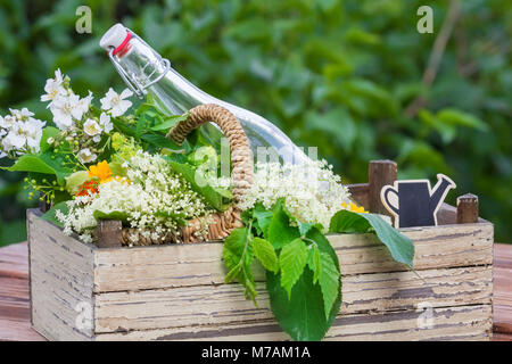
- the crate side panel at <344, 245> to the miniature watering can at <415, 200> dist: 0.132 m
- the crate side panel at <344, 245> depth value: 1.067 m
- depth of the miniature watering can: 1.162 m
- measured depth of the wooden crate: 1.047 m
- the elderflower cluster at <138, 200> depth value: 1.034 m
